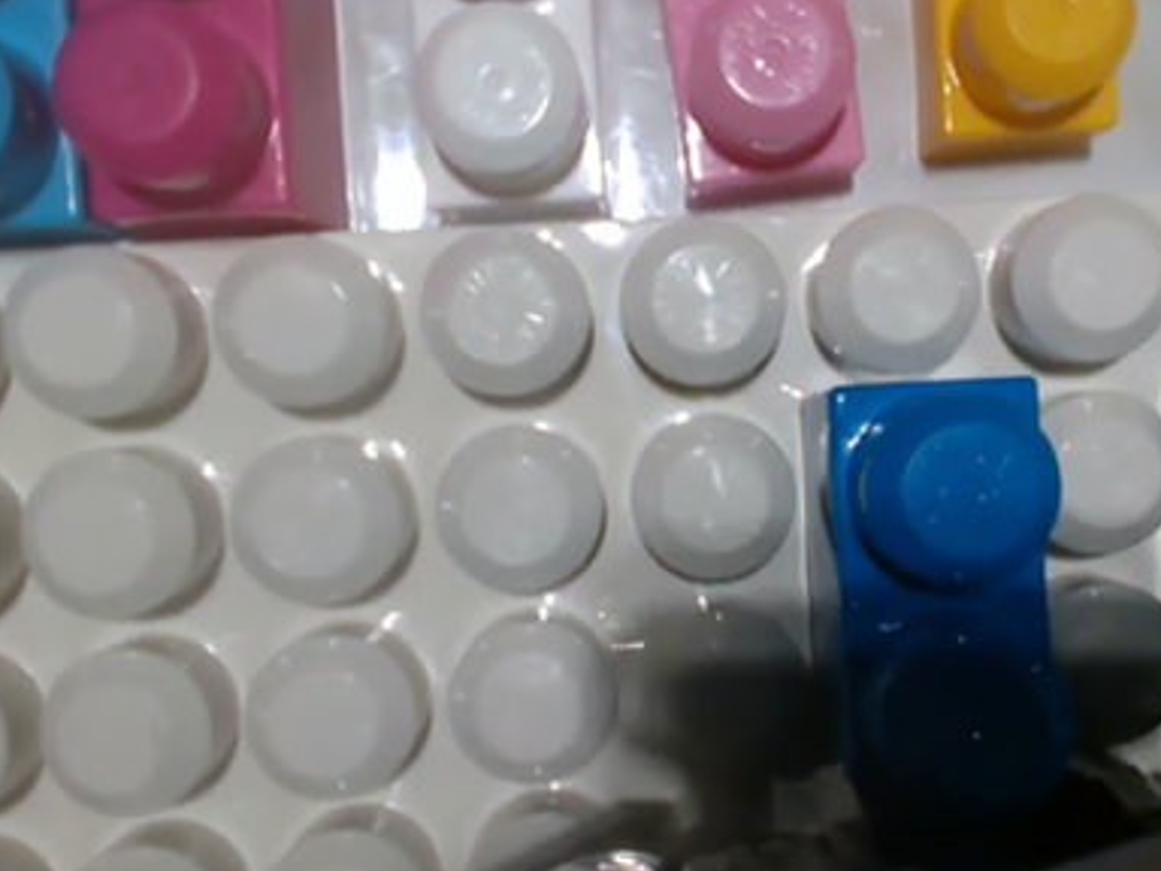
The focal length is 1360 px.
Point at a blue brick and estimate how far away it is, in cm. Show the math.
Pixel: (941, 597)
Endpoints: (931, 381), (956, 825)
Span in pixels = sqrt((956 - 931)^2 + (825 - 381)^2) = 445 px
True span ≈ 6.0 cm
Distance from the camera = focal length * true span / span in pixels = 1360 * 6.0 / 445 = 18.3 cm
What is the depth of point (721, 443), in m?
0.227
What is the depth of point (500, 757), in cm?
22.4
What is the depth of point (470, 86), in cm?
21.7
